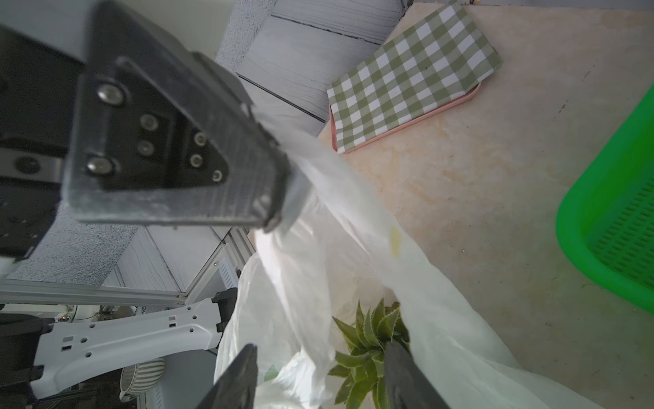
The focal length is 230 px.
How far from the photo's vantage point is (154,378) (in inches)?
24.34

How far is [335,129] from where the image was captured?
1.811 feet

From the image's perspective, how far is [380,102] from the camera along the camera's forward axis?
1.655ft

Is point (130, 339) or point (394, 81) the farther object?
point (394, 81)

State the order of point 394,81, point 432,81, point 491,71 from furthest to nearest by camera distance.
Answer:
1. point 394,81
2. point 432,81
3. point 491,71

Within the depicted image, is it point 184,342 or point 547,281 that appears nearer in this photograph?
point 547,281

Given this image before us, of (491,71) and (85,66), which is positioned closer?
(85,66)

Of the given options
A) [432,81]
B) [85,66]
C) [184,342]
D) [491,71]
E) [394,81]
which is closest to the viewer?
[85,66]

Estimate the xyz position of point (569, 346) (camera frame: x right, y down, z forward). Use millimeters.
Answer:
(285, 138, 263)

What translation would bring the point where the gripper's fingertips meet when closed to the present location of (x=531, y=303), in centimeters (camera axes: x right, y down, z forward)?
(26.5, 5.0, 19.5)

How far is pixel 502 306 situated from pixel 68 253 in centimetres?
103.3

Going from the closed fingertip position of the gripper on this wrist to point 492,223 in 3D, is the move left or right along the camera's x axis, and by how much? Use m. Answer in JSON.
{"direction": "right", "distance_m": 0.250}

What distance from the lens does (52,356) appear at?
0.833 feet

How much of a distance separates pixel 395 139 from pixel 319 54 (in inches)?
10.77

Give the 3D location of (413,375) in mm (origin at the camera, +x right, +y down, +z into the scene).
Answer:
(29, 47, 72)

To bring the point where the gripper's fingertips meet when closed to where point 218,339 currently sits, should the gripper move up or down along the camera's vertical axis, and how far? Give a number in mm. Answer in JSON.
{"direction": "down", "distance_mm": 129}

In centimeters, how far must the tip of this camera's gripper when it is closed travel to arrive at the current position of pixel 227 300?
34.8

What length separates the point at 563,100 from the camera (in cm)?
33.5

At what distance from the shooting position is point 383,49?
1.750ft

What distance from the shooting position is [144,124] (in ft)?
0.258

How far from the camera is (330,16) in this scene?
0.512 m

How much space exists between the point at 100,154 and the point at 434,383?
0.643ft

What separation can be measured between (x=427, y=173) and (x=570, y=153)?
0.180 m

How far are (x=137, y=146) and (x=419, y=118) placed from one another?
463 millimetres

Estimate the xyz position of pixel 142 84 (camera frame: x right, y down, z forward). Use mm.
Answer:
(-60, -41, 76)

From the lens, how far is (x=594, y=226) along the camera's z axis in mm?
270

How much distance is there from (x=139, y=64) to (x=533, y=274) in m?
0.416
